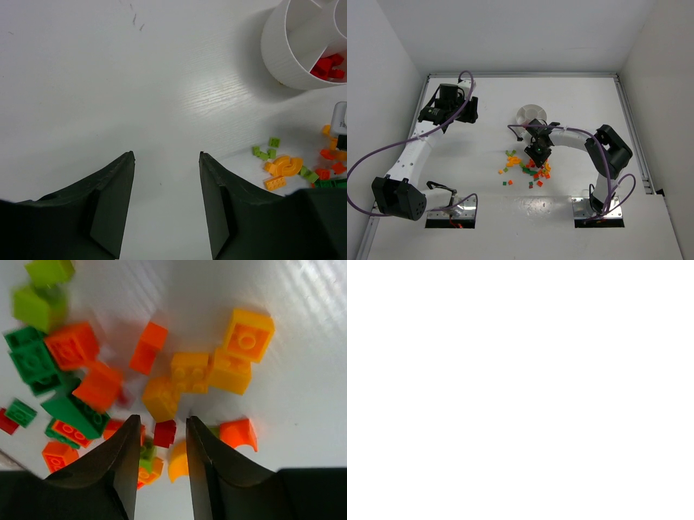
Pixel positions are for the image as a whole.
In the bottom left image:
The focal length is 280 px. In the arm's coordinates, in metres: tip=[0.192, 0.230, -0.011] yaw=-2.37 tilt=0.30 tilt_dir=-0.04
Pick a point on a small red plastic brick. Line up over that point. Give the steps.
Small red plastic brick: pixel (164, 433)
Where the gripper would land: (164, 415)
Gap right in the image: about 0.001 m
Gap up in the image: about -0.012 m
Image right, in the arm's axes = (cos(yaw), sin(yaw)) = (cos(-2.37), sin(-2.37)) = (-0.717, -0.697)
Image up, in the arm's axes = (-sin(yaw), cos(yaw)) = (0.697, -0.717)
Move = gap right * image right + gap up * image up = 0.001 * (-0.717, -0.697) + (-0.012) * (0.697, -0.717) = (-0.009, 0.008) m
Target = tip + move = (0.192, 0.230) + (-0.009, 0.008) = (0.183, 0.238) m
Distance to move = sqrt((-0.009)^2 + 0.008^2) = 0.012 m
Already lined up (within 0.02 m)? 0.012 < 0.02, so yes
